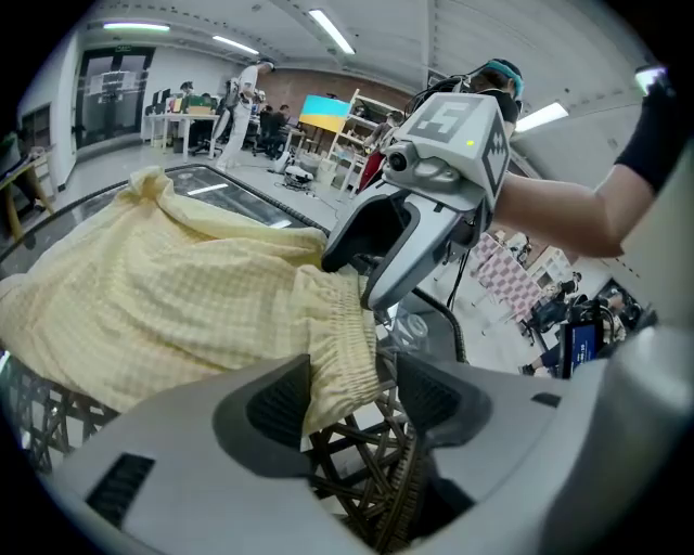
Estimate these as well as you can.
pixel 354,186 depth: 272.5 cm.
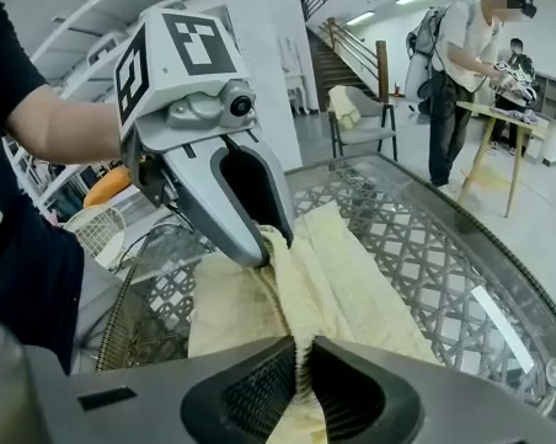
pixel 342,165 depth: 43.9 cm.
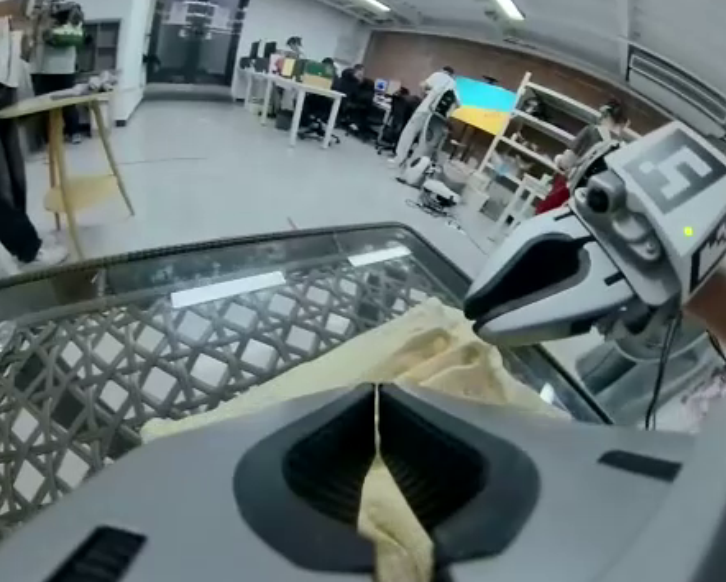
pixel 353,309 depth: 27.6 cm.
